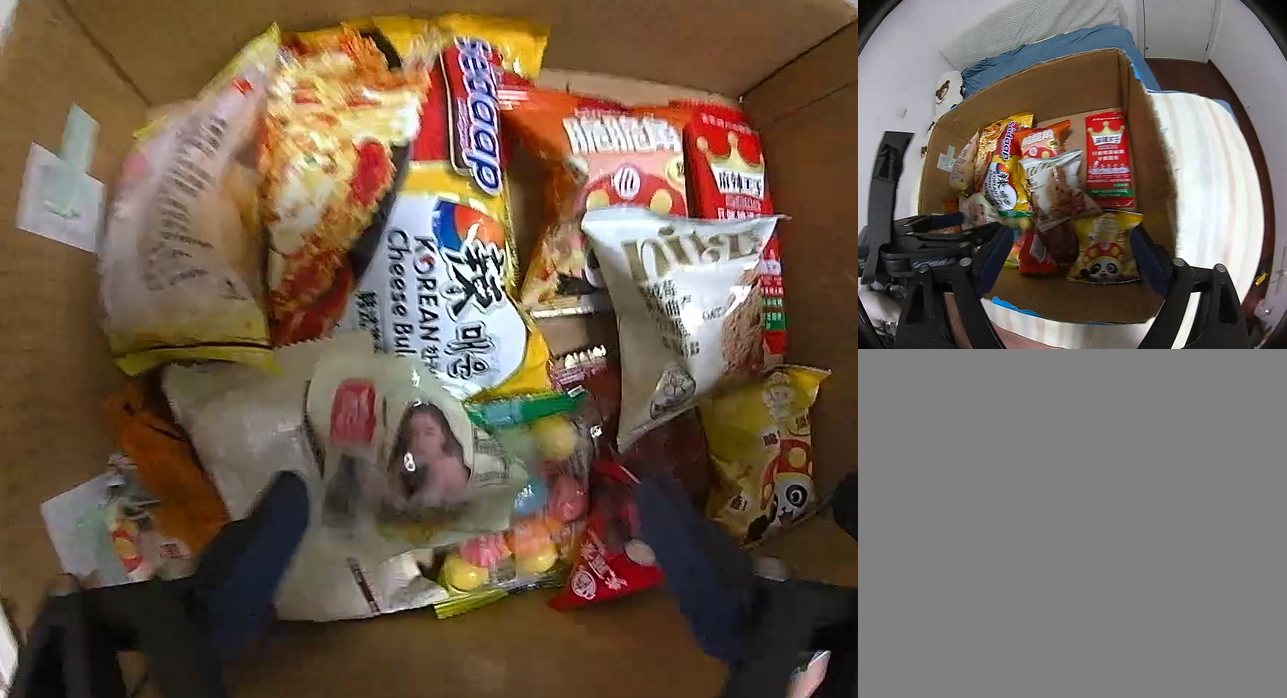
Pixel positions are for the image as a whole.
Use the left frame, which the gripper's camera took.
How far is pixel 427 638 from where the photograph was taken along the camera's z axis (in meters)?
0.148

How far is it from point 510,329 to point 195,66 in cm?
16.7

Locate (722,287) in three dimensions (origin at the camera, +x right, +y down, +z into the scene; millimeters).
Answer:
(96, -20, 125)

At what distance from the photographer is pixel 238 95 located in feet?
0.396

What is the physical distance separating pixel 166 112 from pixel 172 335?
12.1cm

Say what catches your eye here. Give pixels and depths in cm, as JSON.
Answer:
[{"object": "portrait", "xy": [395, 467], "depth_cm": 11.9}]

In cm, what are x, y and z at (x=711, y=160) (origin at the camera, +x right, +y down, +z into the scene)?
(13.5, -9.3, 17.4)

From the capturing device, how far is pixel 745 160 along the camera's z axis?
17.5 centimetres

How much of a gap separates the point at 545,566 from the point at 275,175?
0.582ft

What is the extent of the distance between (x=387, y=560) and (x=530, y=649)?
0.063m

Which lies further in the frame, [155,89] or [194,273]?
[155,89]

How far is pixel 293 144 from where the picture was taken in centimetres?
13.4

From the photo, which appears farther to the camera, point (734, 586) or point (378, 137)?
point (378, 137)

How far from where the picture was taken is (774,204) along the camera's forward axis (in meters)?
0.184

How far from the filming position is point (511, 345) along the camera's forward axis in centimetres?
15.4

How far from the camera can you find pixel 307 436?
12.4 centimetres

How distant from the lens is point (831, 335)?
6.25 inches
